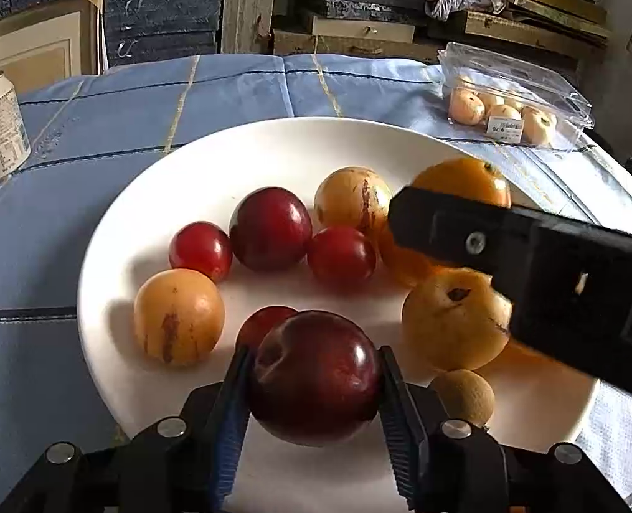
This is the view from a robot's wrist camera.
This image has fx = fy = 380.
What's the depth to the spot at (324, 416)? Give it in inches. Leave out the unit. 3.7
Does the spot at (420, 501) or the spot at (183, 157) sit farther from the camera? spot at (183, 157)
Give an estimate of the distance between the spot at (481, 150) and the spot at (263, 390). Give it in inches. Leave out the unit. 12.6
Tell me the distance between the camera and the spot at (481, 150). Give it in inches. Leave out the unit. 13.1
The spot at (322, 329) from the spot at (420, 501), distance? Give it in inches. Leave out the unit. 2.1
